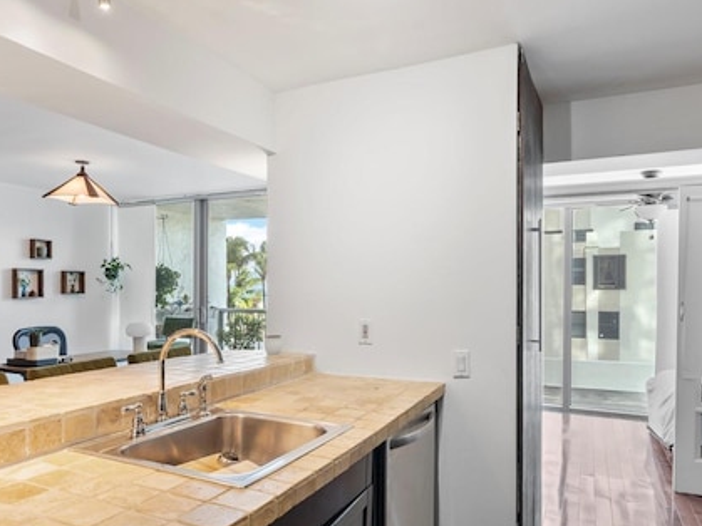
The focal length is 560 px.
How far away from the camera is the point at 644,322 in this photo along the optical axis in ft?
20.4

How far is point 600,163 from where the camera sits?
129 inches

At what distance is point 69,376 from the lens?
2.11 meters

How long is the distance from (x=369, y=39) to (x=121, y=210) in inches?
226

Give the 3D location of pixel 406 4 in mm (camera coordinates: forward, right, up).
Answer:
(2142, 196, 959)

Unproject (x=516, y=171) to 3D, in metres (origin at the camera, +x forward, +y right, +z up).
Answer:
(2.52, 0.70, 0.39)

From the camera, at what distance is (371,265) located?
278 cm

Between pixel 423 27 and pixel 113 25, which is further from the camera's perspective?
pixel 423 27

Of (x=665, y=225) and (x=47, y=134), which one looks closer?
(x=47, y=134)

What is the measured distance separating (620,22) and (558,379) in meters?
4.68

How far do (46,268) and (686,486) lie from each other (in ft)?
21.3

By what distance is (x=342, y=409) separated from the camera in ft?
6.99

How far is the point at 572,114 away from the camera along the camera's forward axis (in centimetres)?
325

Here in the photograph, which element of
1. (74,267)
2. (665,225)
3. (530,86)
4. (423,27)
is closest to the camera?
(423,27)

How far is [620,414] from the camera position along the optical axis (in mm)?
6112

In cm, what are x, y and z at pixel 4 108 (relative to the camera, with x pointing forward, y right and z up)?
(339, -222, 99)

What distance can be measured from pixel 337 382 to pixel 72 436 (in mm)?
1340

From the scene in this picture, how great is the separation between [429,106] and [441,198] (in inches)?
17.2

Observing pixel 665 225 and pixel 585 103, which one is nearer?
pixel 585 103

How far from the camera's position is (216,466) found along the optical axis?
191 centimetres

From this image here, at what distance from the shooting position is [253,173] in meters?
3.61

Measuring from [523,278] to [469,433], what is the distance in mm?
728

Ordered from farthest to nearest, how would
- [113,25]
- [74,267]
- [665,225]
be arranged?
[74,267] → [665,225] → [113,25]
